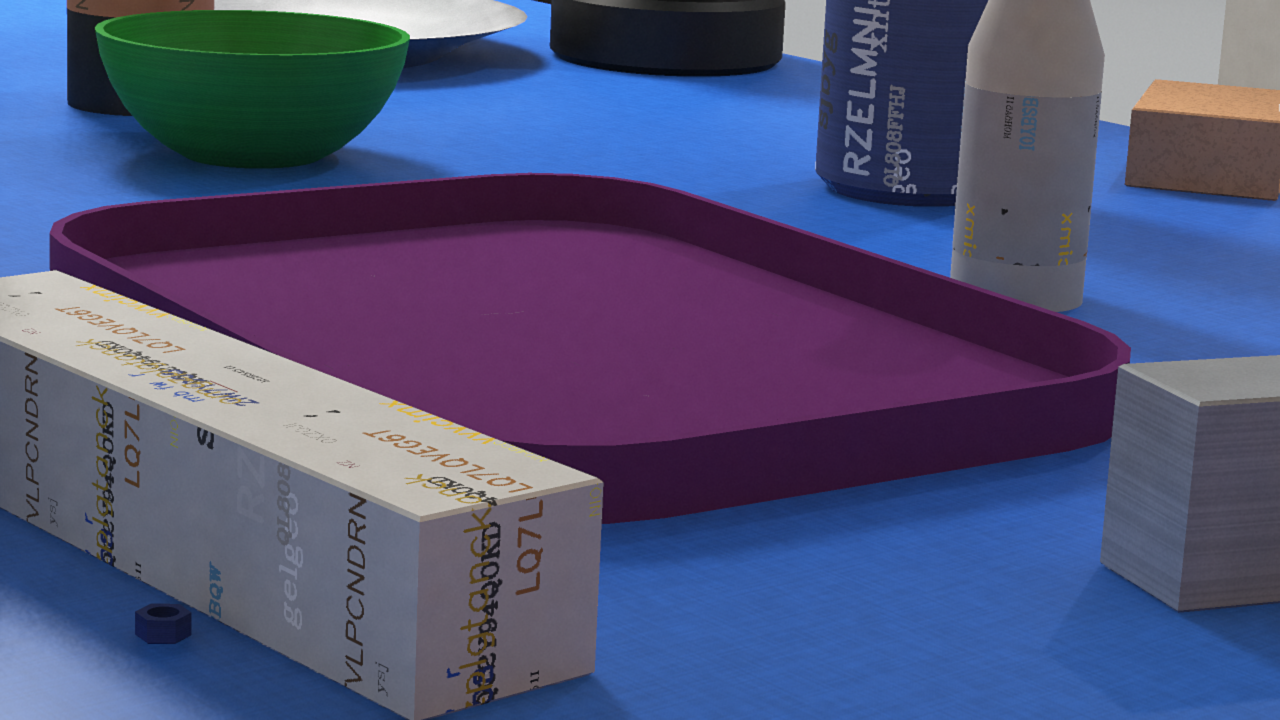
**Question:** Estimate how far the spot at pixel (x=338, y=172) lies from the bowl at (x=248, y=88) in the physical scene.
**Answer:** About 5.5 cm.

**Question:** The bowl at (x=248, y=88) — depth?
**Answer:** About 98.2 cm.

**Question:** Estimate the true distance between the nut at (x=163, y=623) and the tray at (x=620, y=330).
**Answer:** About 27.5 cm.

**Question:** Say the depth of the tray at (x=620, y=330).
**Answer:** About 79.4 cm.

**Question:** Tell me the distance from the viewpoint to the nut at (x=163, y=623).
**Answer:** About 54.1 cm.

**Question:** Tell me how far into the scene the spot at pixel (x=366, y=662) sits, measured from the camera.
**Answer:** About 51.7 cm.

**Question:** What distance separates the spot at pixel (x=338, y=172) from the camera?
**Answer:** About 102.0 cm.

**Question:** For this image, determine the depth of the spot at pixel (x=1066, y=286).
**Answer:** About 85.6 cm.

